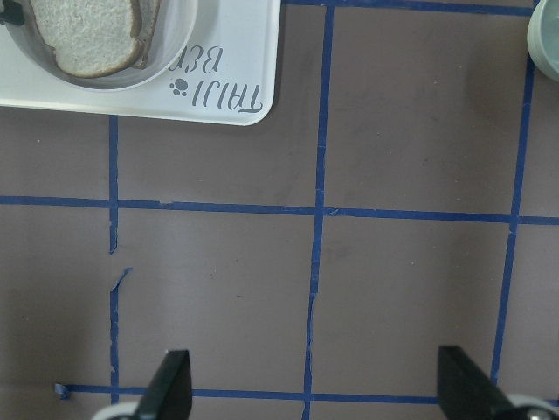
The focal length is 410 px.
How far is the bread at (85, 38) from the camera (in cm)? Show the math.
True size ≈ 10.2 cm
Edges: (43, 38), (138, 38)
Size in pixels = 138 − 43 = 95 px
Distance from the camera = focal length × true size ÷ size in pixels = 410 × 10.2 ÷ 95 = 44.0 cm
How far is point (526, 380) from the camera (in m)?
0.523
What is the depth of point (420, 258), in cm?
50.0
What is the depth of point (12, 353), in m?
0.505
